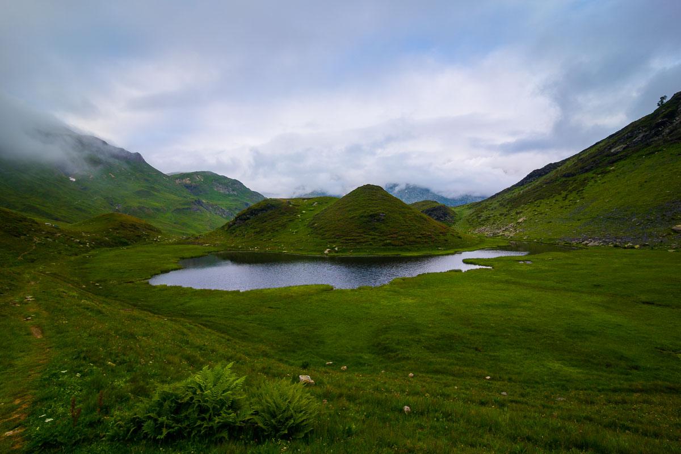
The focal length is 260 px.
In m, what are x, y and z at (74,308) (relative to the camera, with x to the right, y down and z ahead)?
(-30.72, 9.41, 30.59)

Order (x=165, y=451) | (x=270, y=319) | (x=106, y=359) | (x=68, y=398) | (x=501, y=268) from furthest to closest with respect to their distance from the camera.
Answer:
1. (x=501, y=268)
2. (x=270, y=319)
3. (x=106, y=359)
4. (x=68, y=398)
5. (x=165, y=451)

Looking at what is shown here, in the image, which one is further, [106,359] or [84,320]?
[84,320]

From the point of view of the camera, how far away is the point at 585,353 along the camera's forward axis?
83.7ft

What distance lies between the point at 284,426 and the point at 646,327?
43.3m

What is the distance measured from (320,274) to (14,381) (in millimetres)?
66567

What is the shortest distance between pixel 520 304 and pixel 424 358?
2350cm

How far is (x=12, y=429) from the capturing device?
9.36m

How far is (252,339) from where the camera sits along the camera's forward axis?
3269 cm

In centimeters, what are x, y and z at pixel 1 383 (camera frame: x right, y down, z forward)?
(-1692, 783, 1321)

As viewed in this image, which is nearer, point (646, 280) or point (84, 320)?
point (84, 320)

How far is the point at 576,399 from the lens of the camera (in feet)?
58.0

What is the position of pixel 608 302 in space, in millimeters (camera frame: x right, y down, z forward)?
(40861, 11483, 40438)

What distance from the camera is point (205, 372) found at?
10828 millimetres

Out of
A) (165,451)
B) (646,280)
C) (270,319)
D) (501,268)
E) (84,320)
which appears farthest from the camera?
(501,268)

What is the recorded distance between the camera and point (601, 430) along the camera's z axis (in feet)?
39.4

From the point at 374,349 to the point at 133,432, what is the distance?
23890 millimetres

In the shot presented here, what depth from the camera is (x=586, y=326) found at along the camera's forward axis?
3116 centimetres

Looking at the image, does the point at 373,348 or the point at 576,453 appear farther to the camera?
the point at 373,348

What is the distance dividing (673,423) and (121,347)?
33567mm

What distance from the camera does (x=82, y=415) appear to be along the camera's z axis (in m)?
9.93

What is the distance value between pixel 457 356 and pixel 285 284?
49.2 metres

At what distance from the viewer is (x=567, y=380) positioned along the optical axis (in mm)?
21344
